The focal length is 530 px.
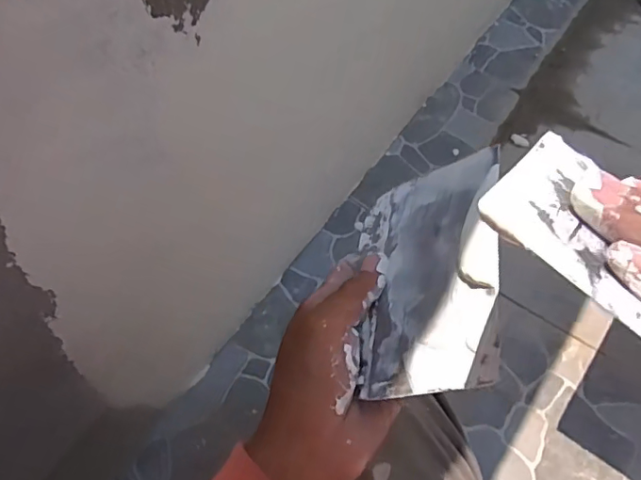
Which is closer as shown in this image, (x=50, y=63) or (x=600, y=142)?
(x=50, y=63)

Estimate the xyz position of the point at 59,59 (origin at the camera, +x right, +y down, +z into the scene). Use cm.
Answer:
(-14.7, -10.2, 29.8)

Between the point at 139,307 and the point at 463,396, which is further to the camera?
the point at 463,396

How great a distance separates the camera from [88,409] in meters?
0.520

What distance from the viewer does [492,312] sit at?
0.246m

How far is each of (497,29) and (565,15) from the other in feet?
0.497

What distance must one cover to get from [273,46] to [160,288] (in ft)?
1.063

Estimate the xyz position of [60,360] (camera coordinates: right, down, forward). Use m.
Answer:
(-0.216, 0.100, 0.442)

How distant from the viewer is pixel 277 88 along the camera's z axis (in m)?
0.678

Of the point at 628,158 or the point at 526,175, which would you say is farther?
the point at 628,158

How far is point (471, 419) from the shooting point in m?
0.700

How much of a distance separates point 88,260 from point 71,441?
7.14 inches

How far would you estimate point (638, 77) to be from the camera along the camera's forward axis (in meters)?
0.991

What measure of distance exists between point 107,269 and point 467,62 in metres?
0.760

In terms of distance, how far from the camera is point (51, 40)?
0.289m

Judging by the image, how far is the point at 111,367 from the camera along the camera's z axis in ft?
1.957

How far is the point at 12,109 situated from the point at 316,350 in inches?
8.35

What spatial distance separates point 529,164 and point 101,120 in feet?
0.887

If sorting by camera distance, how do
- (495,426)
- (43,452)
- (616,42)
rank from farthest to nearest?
(616,42)
(495,426)
(43,452)

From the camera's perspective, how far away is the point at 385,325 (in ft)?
0.949

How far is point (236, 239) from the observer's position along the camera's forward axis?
0.681 m

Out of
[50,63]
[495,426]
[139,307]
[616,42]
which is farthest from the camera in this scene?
[616,42]

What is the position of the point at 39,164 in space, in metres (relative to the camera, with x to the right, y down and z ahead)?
(-0.171, -0.046, 0.323)
